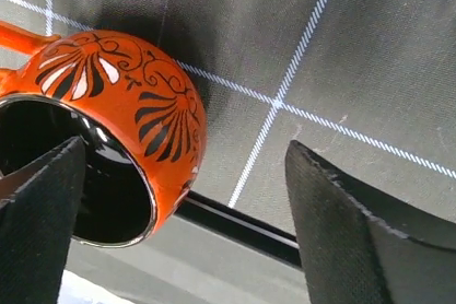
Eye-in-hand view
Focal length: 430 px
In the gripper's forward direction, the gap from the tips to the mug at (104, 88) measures 1.0cm.
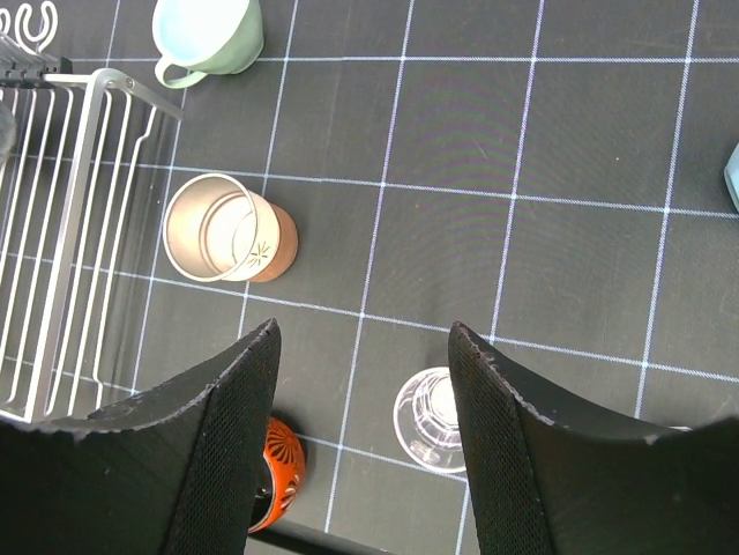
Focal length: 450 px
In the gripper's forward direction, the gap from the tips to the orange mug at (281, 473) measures 1.8cm.
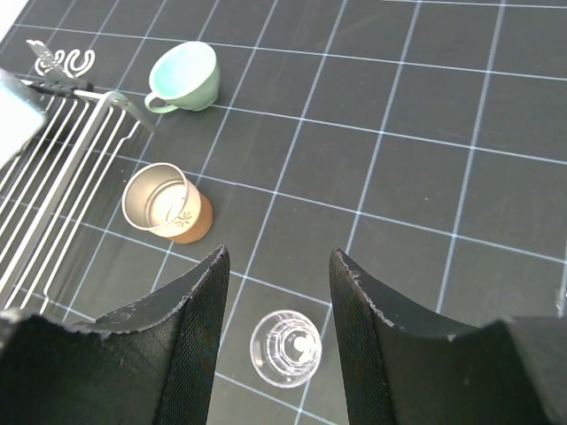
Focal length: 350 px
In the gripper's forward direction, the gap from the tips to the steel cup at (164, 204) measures 20.1cm.
